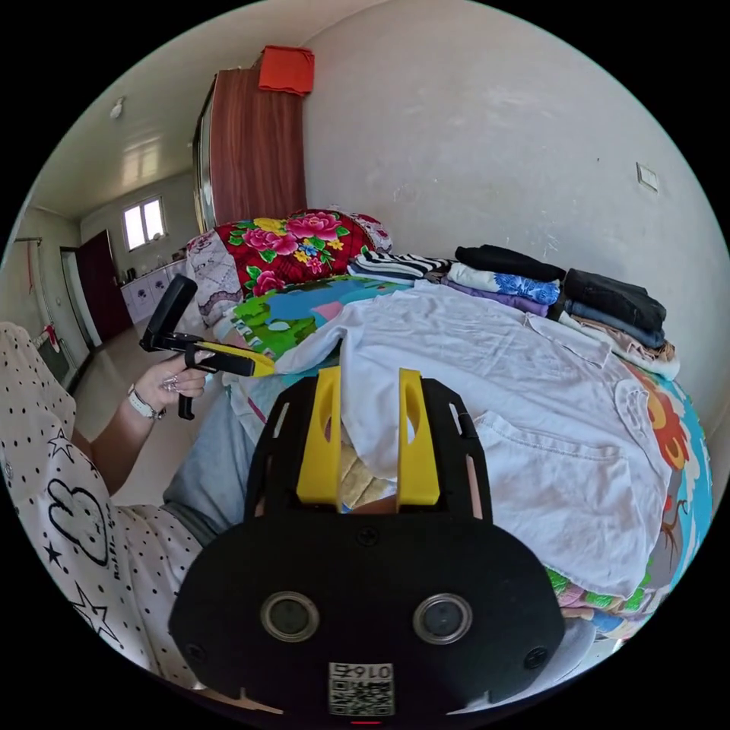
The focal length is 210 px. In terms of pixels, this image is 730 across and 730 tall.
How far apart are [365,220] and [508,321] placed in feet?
3.338

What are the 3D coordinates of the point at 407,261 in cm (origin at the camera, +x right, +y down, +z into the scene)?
(15.6, -43.4, 77.9)

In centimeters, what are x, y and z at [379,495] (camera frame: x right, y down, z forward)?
(1.2, 13.8, 21.5)

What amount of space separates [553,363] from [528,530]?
0.350 metres

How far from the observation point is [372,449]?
23.1 centimetres

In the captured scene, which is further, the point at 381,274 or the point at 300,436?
the point at 381,274

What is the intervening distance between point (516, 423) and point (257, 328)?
59.6 centimetres

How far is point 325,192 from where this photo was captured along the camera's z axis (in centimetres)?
124.3

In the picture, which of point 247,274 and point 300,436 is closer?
point 300,436

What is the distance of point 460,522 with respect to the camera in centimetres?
4.6

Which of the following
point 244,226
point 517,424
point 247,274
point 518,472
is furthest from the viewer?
point 244,226

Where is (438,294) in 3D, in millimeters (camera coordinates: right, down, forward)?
(231, -250, 653)

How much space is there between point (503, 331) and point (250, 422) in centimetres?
61.6

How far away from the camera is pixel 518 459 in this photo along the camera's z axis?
0.188 m

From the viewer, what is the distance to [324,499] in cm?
5.8

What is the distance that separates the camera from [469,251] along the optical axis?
67.9cm

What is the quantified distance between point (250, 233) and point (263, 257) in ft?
0.815

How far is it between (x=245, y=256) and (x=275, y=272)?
5.86 inches

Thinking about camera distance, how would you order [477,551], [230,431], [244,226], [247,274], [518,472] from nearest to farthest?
[477,551] < [518,472] < [230,431] < [247,274] < [244,226]

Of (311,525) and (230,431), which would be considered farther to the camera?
(230,431)

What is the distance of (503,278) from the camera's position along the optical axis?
0.580 metres

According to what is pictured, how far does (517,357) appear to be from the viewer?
13.92 inches

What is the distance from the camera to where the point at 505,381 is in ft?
0.975
